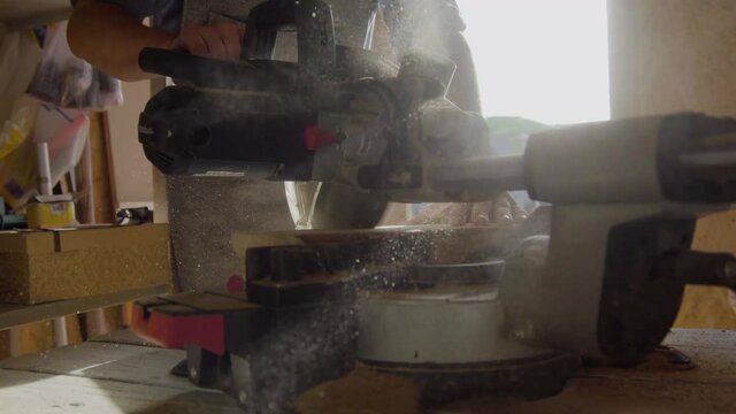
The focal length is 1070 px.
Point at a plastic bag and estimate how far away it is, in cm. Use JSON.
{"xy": [71, 77], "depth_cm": 222.4}
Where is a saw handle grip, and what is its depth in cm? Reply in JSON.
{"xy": [213, 71], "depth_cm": 107.4}
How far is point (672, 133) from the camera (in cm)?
93.2
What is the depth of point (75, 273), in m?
1.643
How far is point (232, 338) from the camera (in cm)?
101.0
